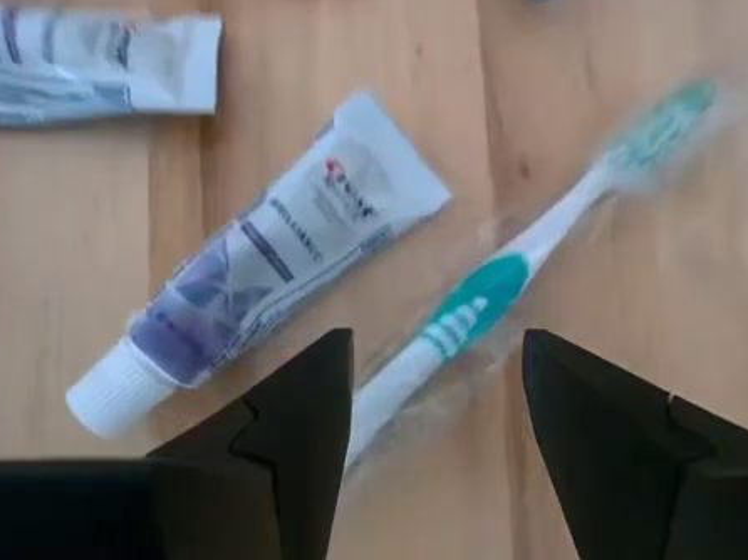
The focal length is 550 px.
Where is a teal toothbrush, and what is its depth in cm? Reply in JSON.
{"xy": [524, 284], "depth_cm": 14.1}
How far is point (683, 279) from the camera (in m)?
0.149
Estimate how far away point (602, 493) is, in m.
0.075
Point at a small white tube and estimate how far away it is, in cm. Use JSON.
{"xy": [259, 262], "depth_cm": 12.9}
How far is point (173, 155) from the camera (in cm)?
14.4
